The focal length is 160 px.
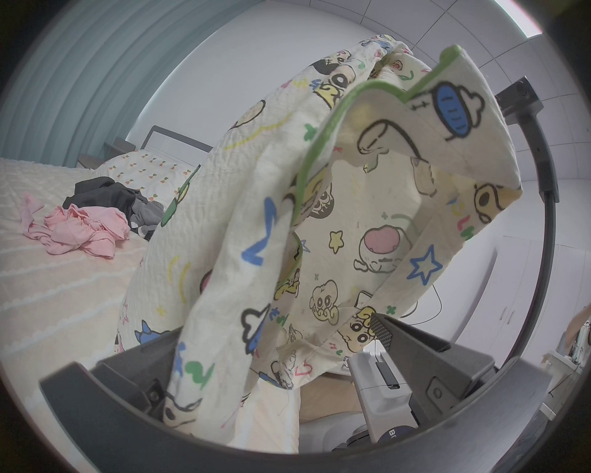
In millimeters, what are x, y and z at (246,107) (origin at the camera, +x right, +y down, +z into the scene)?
(-305, -810, 809)

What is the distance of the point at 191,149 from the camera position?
803mm

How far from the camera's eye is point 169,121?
801mm

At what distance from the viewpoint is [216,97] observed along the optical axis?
0.799m

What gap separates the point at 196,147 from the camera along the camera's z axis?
31.71 inches

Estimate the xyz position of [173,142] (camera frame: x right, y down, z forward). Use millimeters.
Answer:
(-801, -618, 798)

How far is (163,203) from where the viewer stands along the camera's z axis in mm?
597

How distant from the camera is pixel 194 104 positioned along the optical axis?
79.8 centimetres

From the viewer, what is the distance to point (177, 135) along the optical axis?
80.1cm

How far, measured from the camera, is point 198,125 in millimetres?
809

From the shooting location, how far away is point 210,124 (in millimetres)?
811
